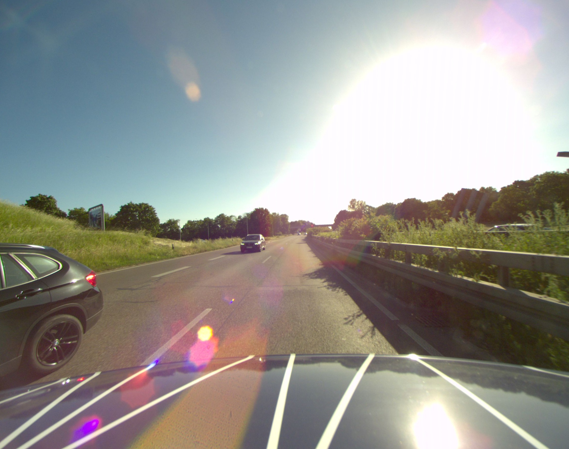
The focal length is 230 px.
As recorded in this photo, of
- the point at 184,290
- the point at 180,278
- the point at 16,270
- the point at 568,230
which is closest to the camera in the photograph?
the point at 16,270

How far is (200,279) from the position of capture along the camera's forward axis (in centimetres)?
896

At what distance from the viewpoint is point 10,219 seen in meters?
18.4

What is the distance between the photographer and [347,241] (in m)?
11.7

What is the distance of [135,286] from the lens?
26.3ft

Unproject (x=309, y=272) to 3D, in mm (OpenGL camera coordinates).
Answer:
(1080, -2041, -9799)

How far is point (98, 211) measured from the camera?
47332mm

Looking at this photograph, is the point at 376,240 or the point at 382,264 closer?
the point at 382,264

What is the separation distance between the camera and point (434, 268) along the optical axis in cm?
490

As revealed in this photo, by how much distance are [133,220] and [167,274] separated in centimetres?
7232

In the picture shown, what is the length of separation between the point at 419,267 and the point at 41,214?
1250 inches

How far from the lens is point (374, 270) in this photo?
260 inches

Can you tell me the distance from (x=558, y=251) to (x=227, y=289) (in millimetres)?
7314

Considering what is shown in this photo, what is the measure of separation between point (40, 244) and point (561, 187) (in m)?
107

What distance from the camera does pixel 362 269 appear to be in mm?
8293

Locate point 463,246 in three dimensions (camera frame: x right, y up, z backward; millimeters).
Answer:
(3942, -487, -4949)

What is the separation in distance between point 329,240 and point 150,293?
13.6 m

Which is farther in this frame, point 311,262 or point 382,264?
point 311,262

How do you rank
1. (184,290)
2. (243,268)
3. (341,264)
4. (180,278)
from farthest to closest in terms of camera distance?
(243,268) > (341,264) > (180,278) > (184,290)

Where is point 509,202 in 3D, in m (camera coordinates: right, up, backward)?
(76.21, 7.40, -76.59)

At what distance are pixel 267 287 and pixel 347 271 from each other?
3819 millimetres

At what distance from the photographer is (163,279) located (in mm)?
9416

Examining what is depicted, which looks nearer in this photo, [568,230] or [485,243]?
[568,230]
